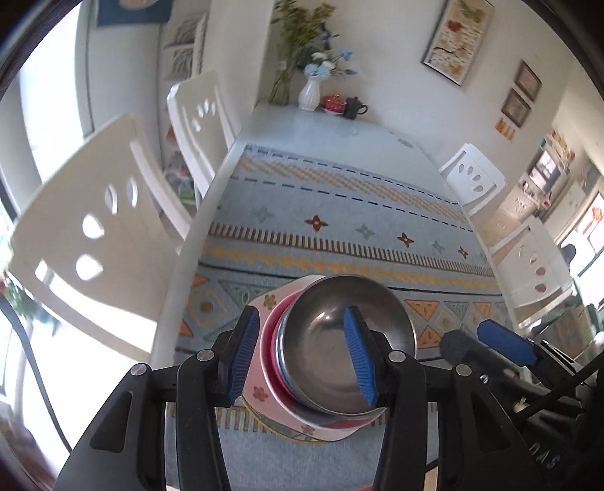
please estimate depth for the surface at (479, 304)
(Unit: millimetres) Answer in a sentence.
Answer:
Along the camera's viewing axis, the surface at (479, 304) is 392 millimetres out.
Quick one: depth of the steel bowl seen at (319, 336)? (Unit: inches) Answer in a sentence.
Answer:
The steel bowl seen at (319, 336) lies at roughly 7.5 inches from the camera.
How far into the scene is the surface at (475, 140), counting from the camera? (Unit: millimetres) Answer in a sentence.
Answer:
The range from the camera to the surface at (475, 140) is 986 millimetres.
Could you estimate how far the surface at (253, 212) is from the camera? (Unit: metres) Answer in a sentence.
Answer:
Measured from the camera, the surface at (253, 212) is 0.409 metres away.
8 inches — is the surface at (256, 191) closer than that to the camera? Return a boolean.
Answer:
false
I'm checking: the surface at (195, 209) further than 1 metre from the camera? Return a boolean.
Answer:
true
